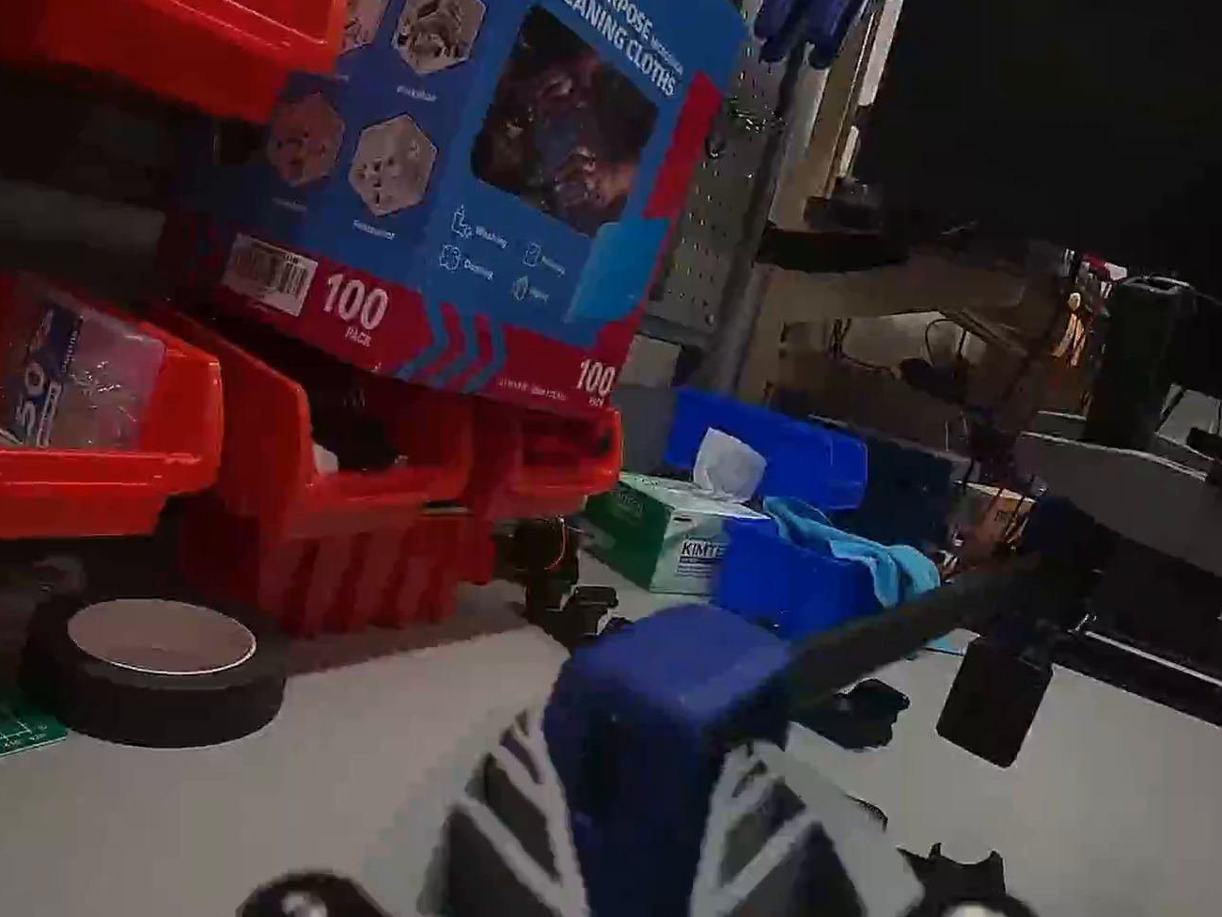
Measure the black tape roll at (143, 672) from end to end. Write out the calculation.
Physical size ≈ 10.5 cm
Edge pixels: (23, 656), (283, 686)
Size in the image = √((283 − 23)² + (686 − 656)²) = 262 px
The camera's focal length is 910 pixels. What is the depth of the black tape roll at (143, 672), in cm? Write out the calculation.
Distance from the camera = focal length × physical size ÷ size in the image = 910 × 10.5 ÷ 262 = 36.5 cm
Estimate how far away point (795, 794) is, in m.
0.099
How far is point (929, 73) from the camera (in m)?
0.745
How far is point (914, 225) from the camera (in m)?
0.913
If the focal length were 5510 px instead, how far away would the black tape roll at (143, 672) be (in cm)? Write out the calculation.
Distance from the camera = focal length × physical size ÷ size in the image = 5510 × 10.5 ÷ 262 = 220.8 cm
